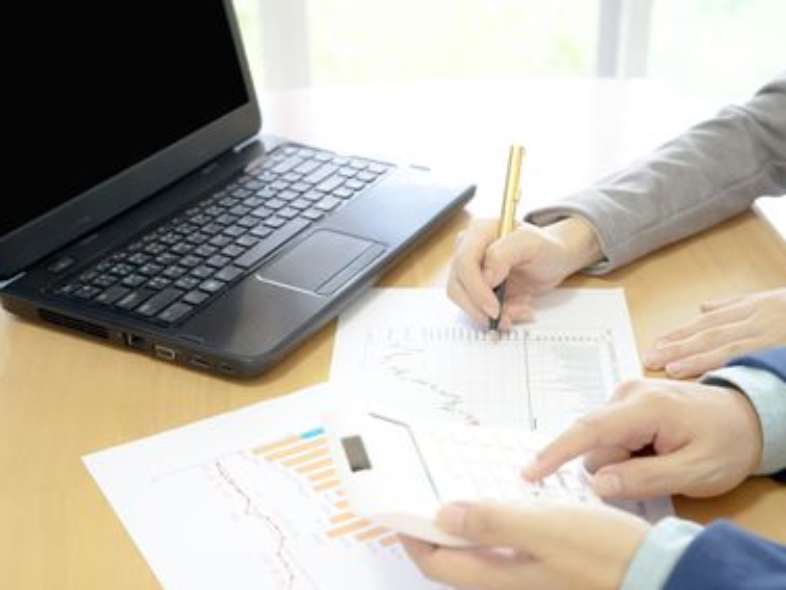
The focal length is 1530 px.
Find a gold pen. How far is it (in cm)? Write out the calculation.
Location: (508, 219)
Edges: (495, 329), (516, 144)
Apparent span = √((516 − 495)² + (329 − 144)²) = 186 px
True span ≈ 14.2 cm
Depth = focal length × true span / apparent span = 1530 × 14.2 / 186 = 116.8 cm
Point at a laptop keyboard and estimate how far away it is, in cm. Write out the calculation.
Location: (223, 235)
Edges: (69, 298), (385, 165)
Apparent span = √((385 − 69)² + (298 − 165)²) = 343 px
True span ≈ 26.3 cm
Depth = focal length × true span / apparent span = 1530 × 26.3 / 343 = 117.3 cm
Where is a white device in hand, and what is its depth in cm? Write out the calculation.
Location: (437, 470)
Edges: (333, 460), (587, 483)
Apparent span = √((587 − 333)² + (483 − 460)²) = 255 px
True span ≈ 15.4 cm
Depth = focal length × true span / apparent span = 1530 × 15.4 / 255 = 92.4 cm
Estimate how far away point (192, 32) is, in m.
1.244
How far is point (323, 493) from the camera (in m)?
0.969
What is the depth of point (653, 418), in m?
0.953
